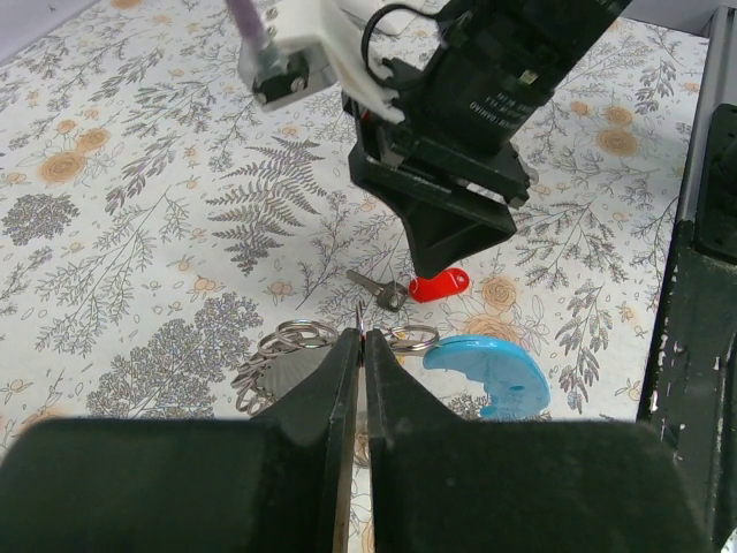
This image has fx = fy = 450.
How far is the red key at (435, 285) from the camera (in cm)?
35.2
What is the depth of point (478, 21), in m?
0.186
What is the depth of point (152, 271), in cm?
35.2
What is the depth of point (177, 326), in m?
0.327
